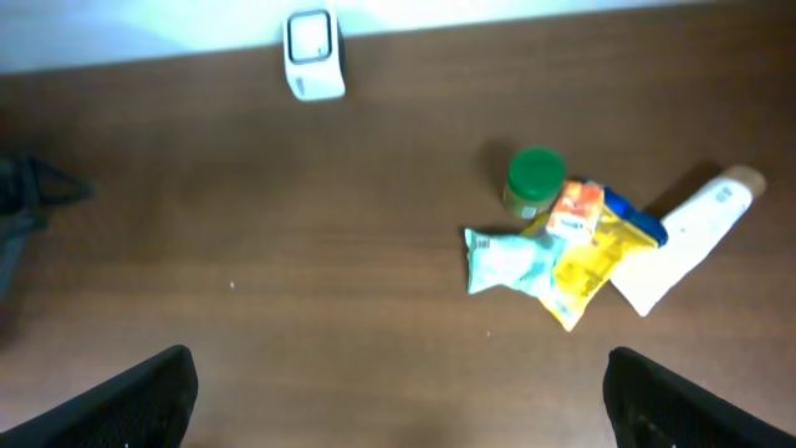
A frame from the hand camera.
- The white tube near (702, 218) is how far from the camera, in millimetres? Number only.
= 477
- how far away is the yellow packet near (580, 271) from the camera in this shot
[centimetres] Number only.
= 48.5
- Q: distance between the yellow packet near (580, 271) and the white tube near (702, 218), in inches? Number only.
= 6.2
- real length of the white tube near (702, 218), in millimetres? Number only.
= 221
